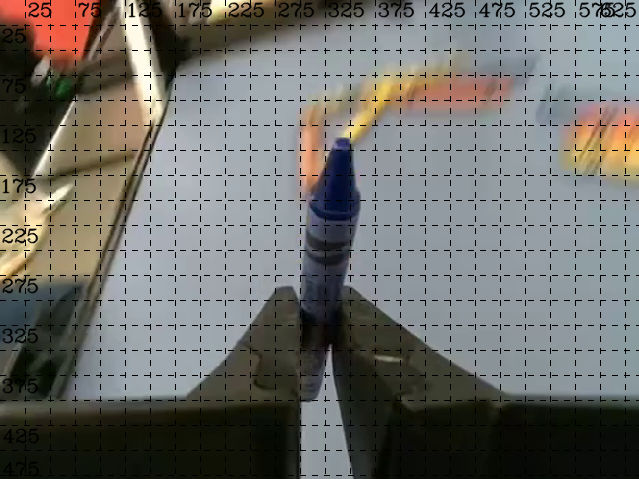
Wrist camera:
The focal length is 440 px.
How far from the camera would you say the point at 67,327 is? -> 34.8 cm
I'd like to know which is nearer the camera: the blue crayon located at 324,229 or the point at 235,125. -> the blue crayon located at 324,229
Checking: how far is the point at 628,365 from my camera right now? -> 23.5 cm
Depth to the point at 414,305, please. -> 28.6 cm
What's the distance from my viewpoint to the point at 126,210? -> 43.2 cm
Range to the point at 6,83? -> 58.9 cm
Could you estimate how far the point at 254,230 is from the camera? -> 36.4 cm
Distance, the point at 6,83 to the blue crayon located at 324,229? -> 71.7 cm
